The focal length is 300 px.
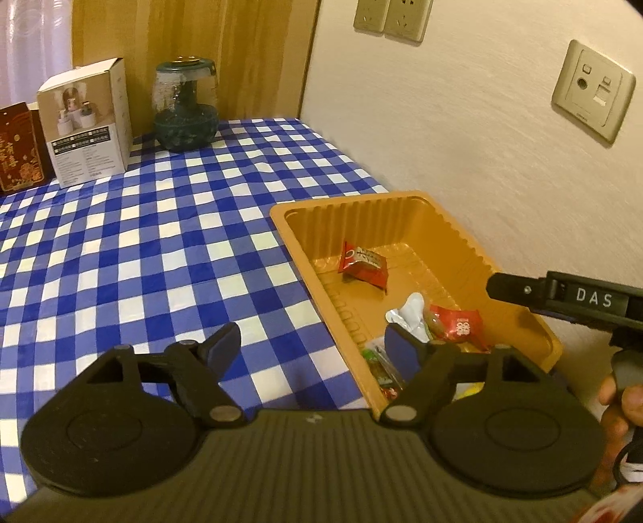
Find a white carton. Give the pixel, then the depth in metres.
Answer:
[87, 125], 0.333 metres

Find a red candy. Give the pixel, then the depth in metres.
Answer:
[456, 324], 0.272 metres

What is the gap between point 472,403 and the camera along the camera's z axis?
5.8 cm

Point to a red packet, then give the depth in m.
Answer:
(364, 266), 0.315 m

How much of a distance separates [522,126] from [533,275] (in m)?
0.179

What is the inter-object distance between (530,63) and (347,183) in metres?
0.341

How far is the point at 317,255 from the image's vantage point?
342mm

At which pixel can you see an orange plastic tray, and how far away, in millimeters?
[362, 217], 343 millimeters

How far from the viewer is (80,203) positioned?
1.164 feet

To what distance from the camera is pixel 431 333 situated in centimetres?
26.1

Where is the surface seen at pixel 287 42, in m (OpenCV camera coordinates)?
(-0.055, -0.459, 0.534)

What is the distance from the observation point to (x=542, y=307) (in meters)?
0.136

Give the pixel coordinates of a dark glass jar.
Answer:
(185, 109)

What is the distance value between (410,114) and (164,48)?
46.7cm

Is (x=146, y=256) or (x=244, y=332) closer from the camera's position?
(x=244, y=332)

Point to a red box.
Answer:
[20, 149]

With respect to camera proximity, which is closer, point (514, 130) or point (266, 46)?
point (514, 130)

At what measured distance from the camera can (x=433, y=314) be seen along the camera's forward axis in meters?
0.289

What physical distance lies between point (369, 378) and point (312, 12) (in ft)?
2.259

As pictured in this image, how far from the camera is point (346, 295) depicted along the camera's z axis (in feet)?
1.034

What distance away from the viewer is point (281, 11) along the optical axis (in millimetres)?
471

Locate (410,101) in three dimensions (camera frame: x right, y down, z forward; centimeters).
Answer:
(15.0, -23.2, 39.8)

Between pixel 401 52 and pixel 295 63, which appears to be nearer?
pixel 401 52
